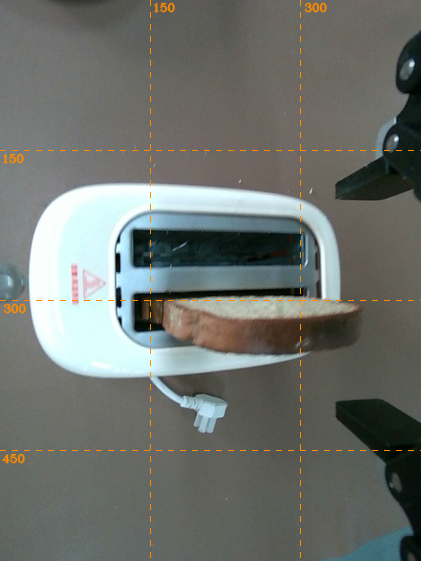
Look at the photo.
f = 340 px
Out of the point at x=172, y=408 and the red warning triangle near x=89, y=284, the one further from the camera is the point at x=172, y=408.
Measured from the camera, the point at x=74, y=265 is 202 millimetres away.
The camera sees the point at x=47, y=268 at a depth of 199 millimetres.
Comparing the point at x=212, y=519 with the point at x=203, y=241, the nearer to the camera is the point at x=203, y=241.
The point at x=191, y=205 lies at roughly 226 millimetres from the camera.
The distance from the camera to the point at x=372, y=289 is 471 millimetres.
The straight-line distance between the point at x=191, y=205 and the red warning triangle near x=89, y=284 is 82 millimetres.
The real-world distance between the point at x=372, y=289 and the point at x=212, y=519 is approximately 354 millimetres.
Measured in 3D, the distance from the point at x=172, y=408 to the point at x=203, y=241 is 224 millimetres.
